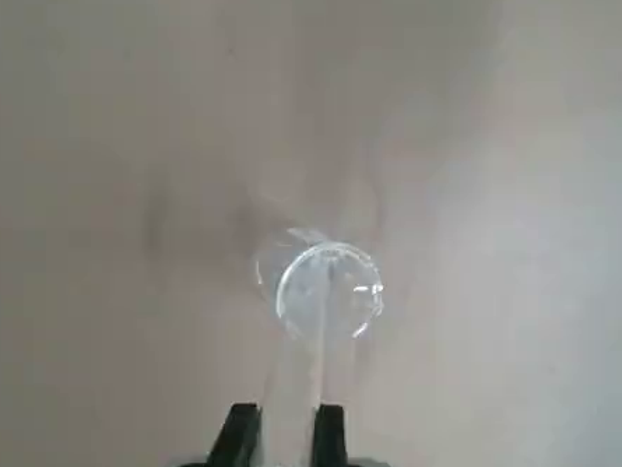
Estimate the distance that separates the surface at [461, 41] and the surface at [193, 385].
Roughly 23.6 cm
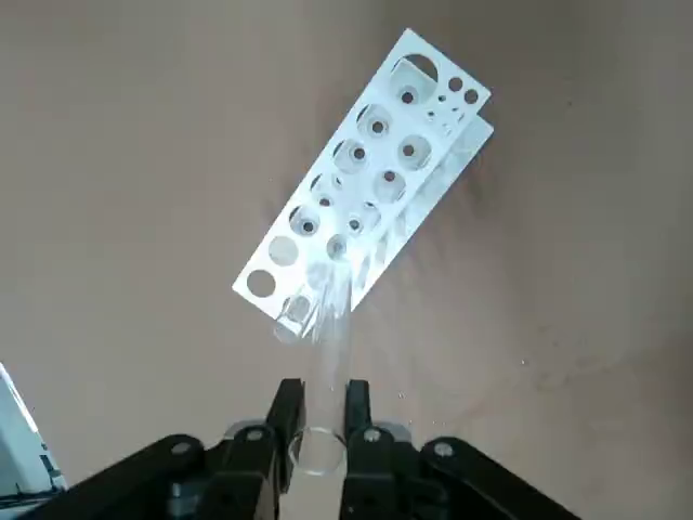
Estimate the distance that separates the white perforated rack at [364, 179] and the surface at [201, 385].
Roughly 31.5 cm
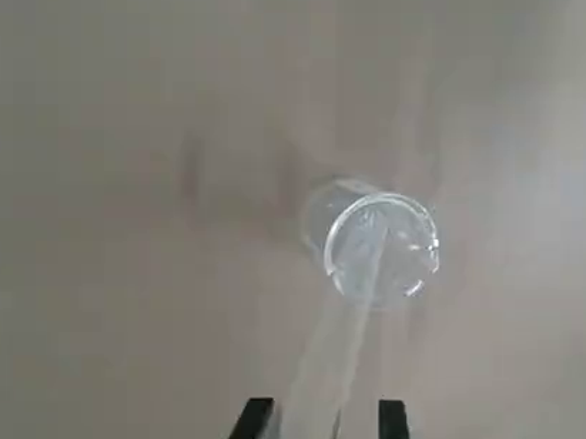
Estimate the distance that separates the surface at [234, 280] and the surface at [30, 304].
Roughly 8.9 cm
